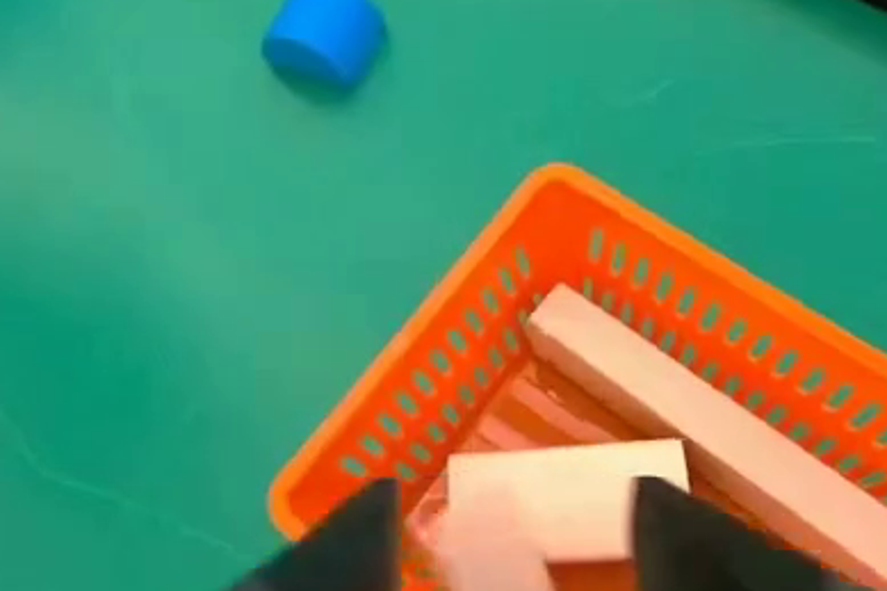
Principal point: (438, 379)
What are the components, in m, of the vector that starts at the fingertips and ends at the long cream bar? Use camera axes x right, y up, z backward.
[0.061, 0.000, -0.069]
